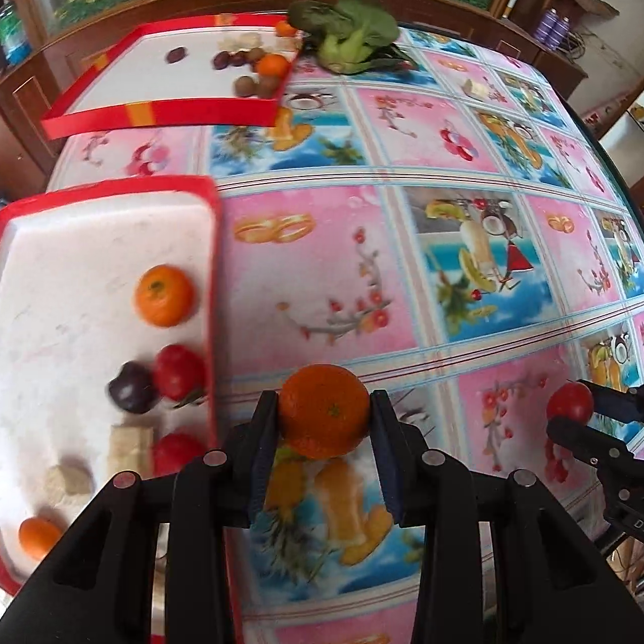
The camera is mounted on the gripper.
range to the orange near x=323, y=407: 4.0 in
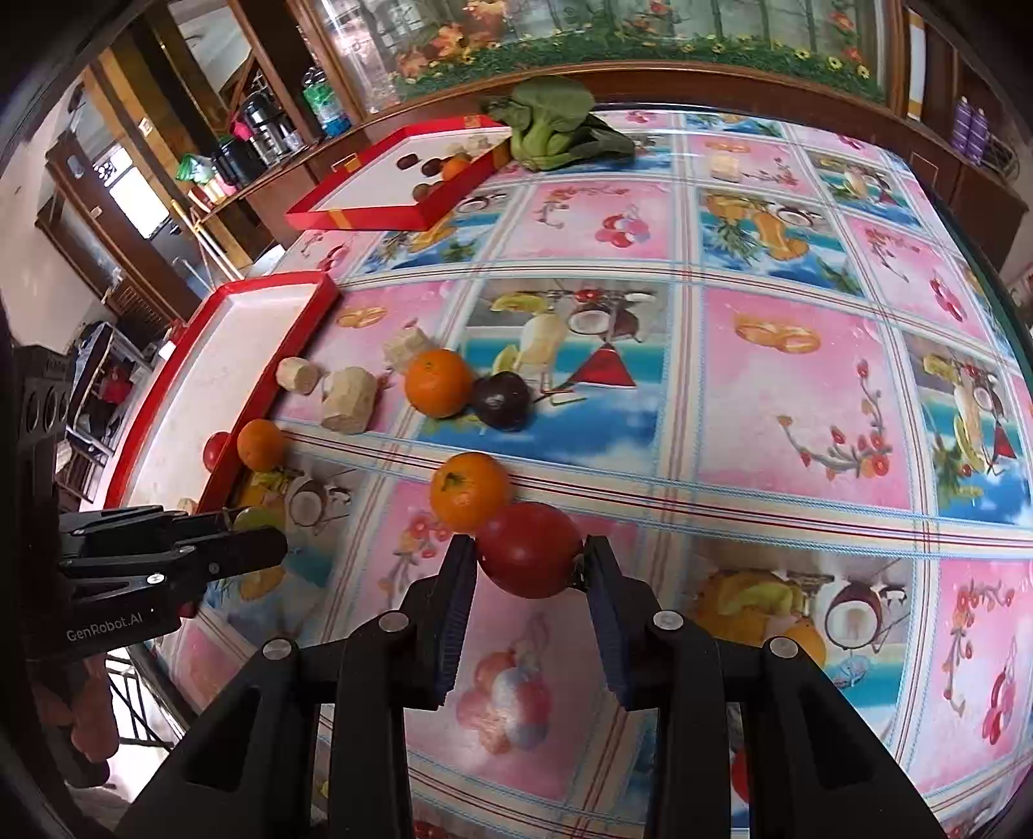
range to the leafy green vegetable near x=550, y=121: 11.1 in
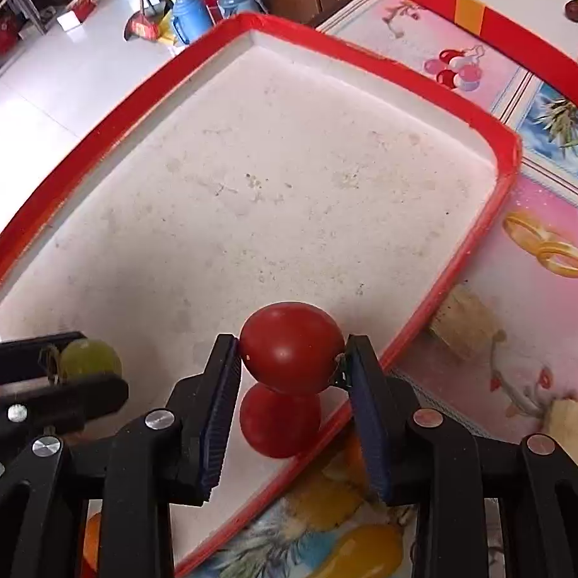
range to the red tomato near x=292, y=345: 4.3 in
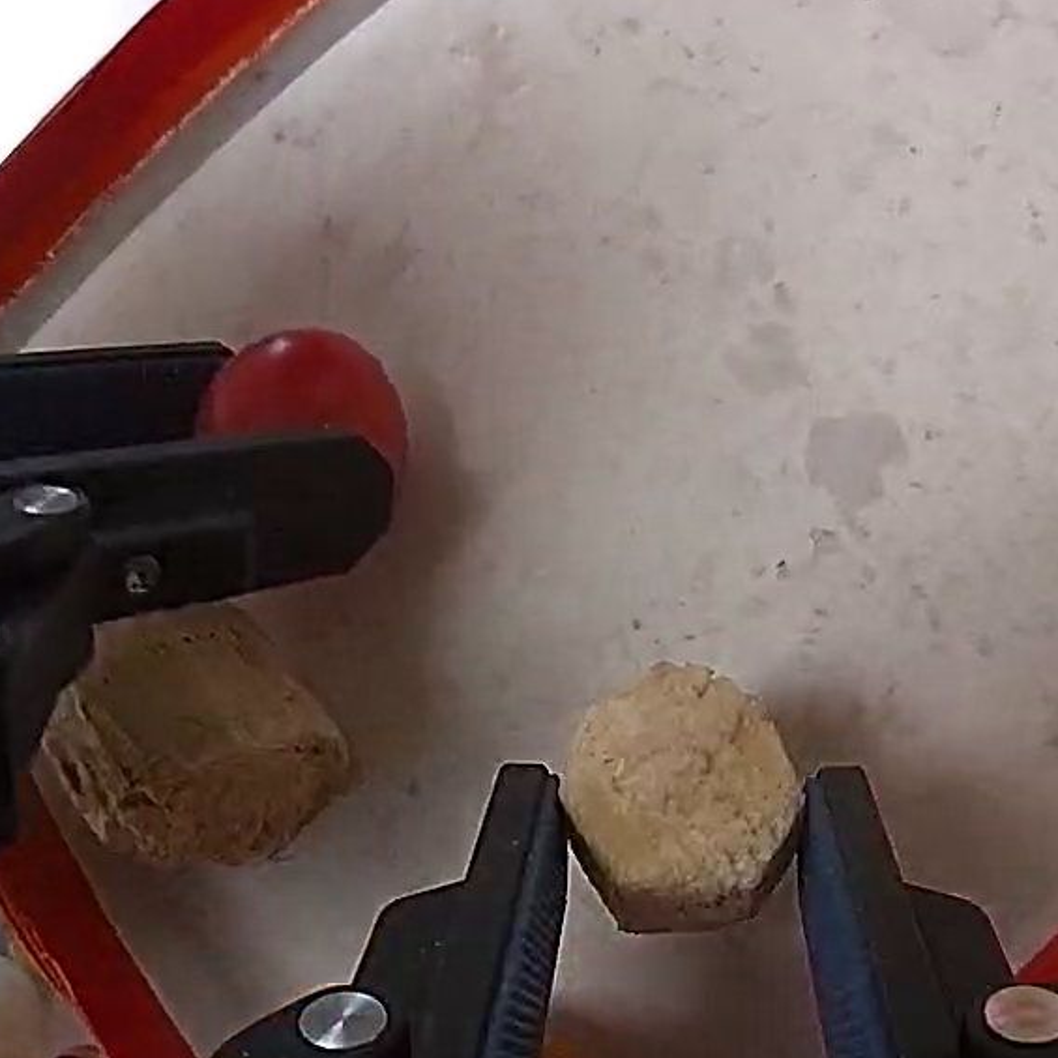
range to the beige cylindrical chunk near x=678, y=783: 4.4 in
